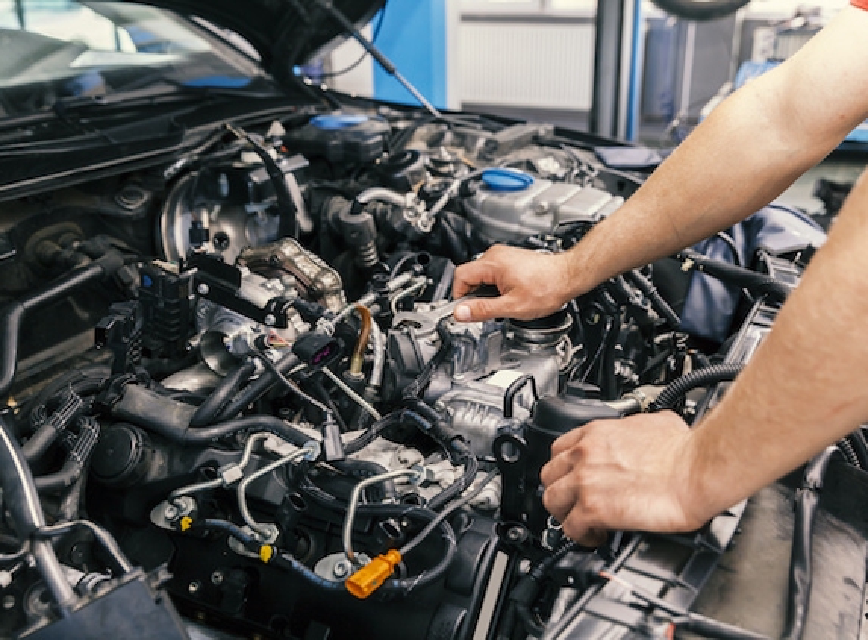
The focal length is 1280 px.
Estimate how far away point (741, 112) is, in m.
1.204
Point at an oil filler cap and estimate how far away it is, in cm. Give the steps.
Position in the image: (506, 179)
Opposite edges: (482, 178), (532, 181)
Size in the image = sqrt((532 - 482)**2 + (181 - 178)**2) = 50 px
True size ~ 6.1 cm
Depth = focal length * true size / size in the image = 1280 * 6.1 / 50 = 156.2 cm
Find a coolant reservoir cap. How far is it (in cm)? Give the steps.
Position in the image: (337, 120)
Opposite edges: (311, 123), (367, 119)
Size in the image = sqrt((367 - 311)**2 + (123 - 119)**2) = 56 px
True size ~ 7.4 cm
Depth = focal length * true size / size in the image = 1280 * 7.4 / 56 = 169.1 cm
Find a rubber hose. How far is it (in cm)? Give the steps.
Position in the image: (182, 413)
Opposite edges: (112, 408), (309, 439)
Size in the image = sqrt((309 - 112)**2 + (439 - 408)**2) = 199 px
True size ~ 18.4 cm
Depth = focal length * true size / size in the image = 1280 * 18.4 / 199 = 118.4 cm
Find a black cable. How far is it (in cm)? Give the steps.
Position in the image: (736, 275)
Opposite edges: (677, 254), (789, 293)
Size in the image = sqrt((789 - 677)**2 + (293 - 254)**2) = 119 px
True size ~ 12.4 cm
Depth = focal length * true size / size in the image = 1280 * 12.4 / 119 = 133.4 cm
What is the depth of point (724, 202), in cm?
121.4
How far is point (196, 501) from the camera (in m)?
1.148
